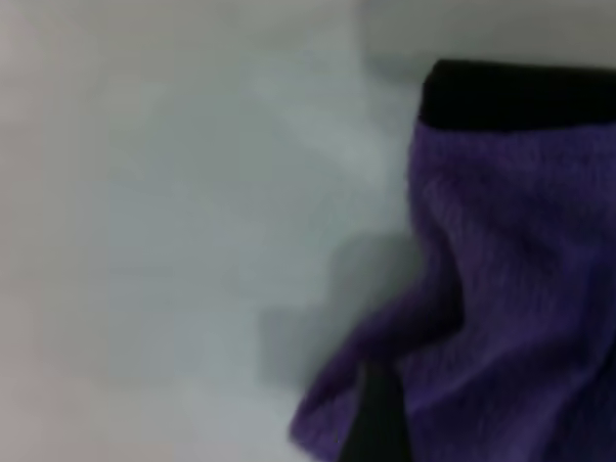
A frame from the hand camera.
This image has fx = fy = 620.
Q: Along the viewing direction, how far away is the surface at (23, 231)?
A: 16.5 cm
Q: From this vantage point, how far off is the surface at (544, 208)?
A: 13.6 cm
Q: What is the distance between the camera and the surface at (318, 12)?
A: 14.8 cm
Q: The surface at (201, 141) is how far from the camera?
A: 15.7 cm
Q: Quick one: the surface at (203, 376) nearer the lens than the surface at (482, 283)? Yes or no?
A: No
Q: How far away does the surface at (334, 387) sit from the point where this was shot?
A: 15.5 cm
